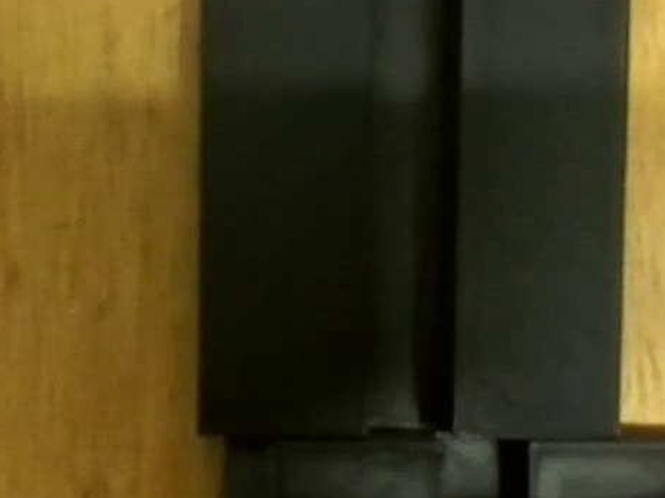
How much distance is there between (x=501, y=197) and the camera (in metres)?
0.154

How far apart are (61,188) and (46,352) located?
26mm

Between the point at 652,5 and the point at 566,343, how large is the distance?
6.2 cm

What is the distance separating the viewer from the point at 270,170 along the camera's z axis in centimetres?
15.3

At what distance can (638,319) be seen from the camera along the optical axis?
0.175 m

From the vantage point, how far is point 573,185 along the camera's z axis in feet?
0.507

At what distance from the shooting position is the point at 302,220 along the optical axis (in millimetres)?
153

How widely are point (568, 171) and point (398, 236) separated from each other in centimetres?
2.6

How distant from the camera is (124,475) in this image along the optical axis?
0.165 metres

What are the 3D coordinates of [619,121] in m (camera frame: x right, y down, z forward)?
(0.041, -0.018, 0.157)

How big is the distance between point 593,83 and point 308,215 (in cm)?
4.5

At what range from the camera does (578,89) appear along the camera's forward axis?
0.156 meters

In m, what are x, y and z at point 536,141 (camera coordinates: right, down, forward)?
(0.029, -0.015, 0.155)

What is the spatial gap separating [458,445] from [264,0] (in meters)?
0.070

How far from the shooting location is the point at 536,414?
15.1 cm

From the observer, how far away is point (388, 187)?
0.157 m

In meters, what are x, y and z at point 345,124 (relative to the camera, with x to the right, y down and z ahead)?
(0.002, -0.018, 0.154)
